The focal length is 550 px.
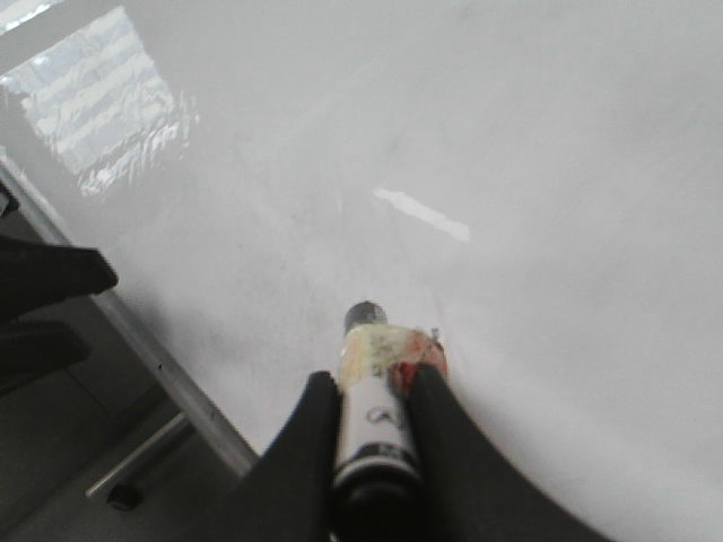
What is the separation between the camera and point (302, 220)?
0.30m

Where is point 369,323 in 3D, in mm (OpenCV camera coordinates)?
(1, 16, 137)

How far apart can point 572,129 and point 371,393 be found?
0.515 ft

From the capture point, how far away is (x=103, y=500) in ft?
4.33

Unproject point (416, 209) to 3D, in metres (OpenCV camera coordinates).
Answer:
(0.023, -0.023, 0.257)

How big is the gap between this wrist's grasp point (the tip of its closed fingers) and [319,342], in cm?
17.5

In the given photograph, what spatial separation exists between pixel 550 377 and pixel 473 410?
37mm

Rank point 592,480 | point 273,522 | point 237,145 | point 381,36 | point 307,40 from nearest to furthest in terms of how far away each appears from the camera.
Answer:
point 273,522 < point 592,480 < point 381,36 < point 307,40 < point 237,145

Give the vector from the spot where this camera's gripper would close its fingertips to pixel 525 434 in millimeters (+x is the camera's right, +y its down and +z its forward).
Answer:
(61, 36, 99)

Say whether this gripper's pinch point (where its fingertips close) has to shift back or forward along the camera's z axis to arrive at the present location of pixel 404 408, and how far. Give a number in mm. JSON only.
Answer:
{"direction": "back", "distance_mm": 24}

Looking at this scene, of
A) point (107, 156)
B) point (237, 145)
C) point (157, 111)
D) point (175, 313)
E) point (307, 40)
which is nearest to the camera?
point (307, 40)

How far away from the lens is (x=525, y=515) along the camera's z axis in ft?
0.21

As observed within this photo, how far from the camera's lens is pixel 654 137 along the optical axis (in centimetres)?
19.5

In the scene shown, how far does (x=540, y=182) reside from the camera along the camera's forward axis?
0.22 metres

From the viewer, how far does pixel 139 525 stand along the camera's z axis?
127.3cm

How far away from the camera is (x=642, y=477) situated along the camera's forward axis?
0.19 metres

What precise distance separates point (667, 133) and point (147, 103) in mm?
364

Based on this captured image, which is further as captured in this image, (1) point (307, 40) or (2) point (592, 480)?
(1) point (307, 40)

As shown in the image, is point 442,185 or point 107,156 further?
point 107,156

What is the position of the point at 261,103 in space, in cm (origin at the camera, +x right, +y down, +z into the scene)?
(-6.3, -9.4, 33.5)

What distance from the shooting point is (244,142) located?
34.2 cm

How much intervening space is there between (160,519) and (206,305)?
1139mm

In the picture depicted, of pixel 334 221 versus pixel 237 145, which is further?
pixel 237 145

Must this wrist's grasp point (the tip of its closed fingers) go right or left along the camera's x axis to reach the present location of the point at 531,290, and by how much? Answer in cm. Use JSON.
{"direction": "right", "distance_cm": 6.5}

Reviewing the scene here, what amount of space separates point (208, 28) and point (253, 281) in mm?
181

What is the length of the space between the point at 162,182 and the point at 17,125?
0.31m

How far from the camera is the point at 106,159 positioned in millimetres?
461
